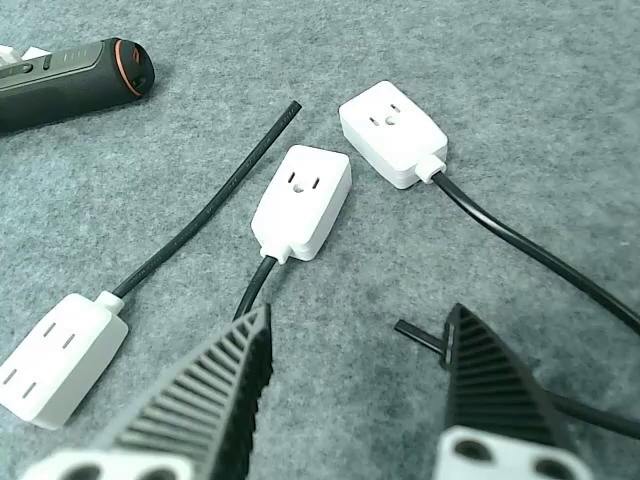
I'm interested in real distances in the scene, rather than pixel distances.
the spot at pixel <414, 105> ↔ the spot at pixel <408, 314> distance ... 9.5 cm
the spot at pixel <414, 105> or the spot at pixel <408, 314> nearer camera ... the spot at pixel <408, 314>
the spot at pixel <176, 307> depth ... 20.1 cm
d(the spot at pixel <76, 388>, the spot at pixel <509, 31>) ... 27.2 cm
the spot at pixel <509, 31> z-depth ... 24.5 cm
